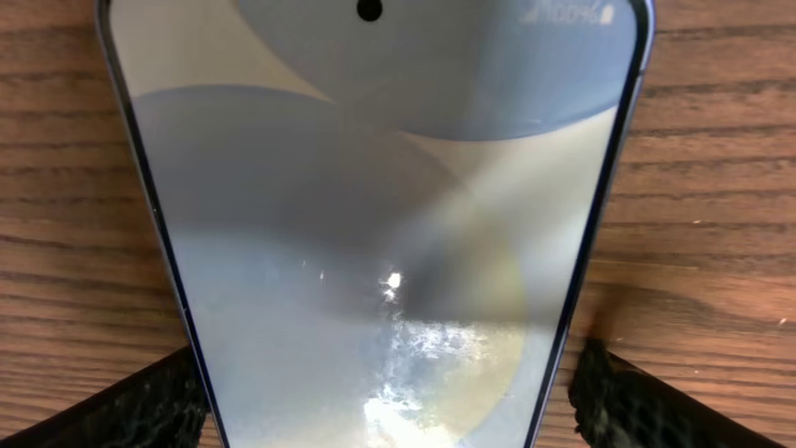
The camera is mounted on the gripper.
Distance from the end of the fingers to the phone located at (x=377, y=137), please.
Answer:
6 cm
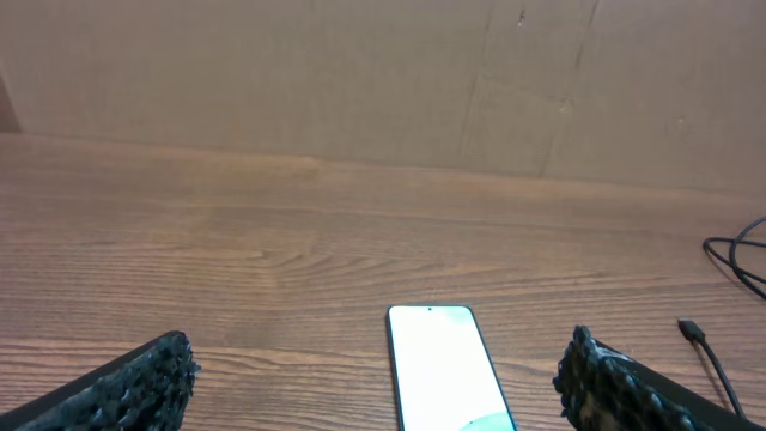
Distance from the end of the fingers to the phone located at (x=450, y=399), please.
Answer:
20 cm
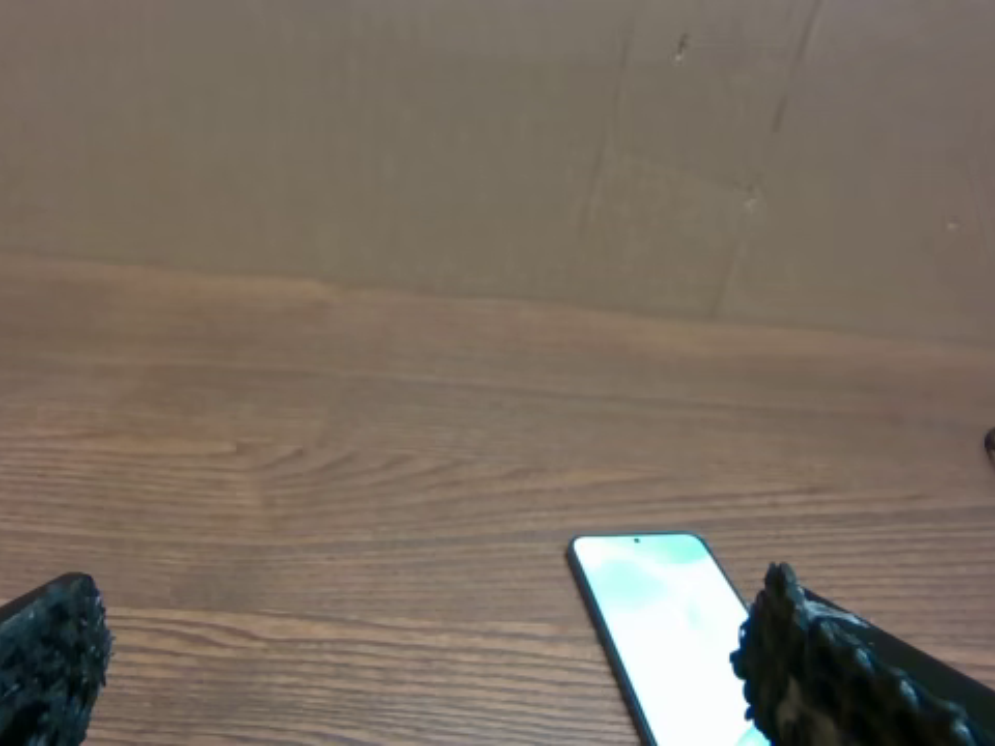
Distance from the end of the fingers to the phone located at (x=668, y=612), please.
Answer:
26 cm
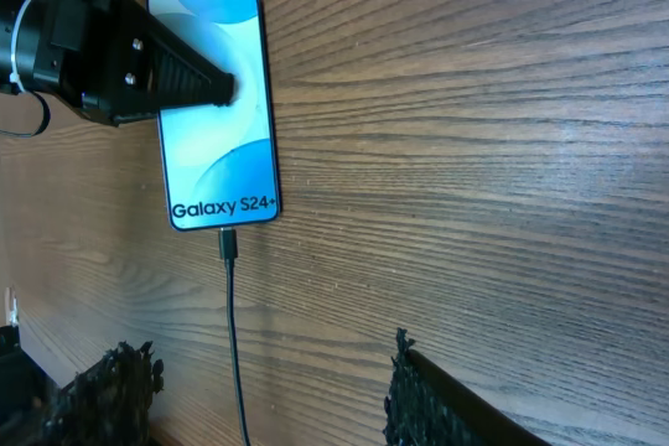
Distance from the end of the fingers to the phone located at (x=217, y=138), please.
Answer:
21 cm
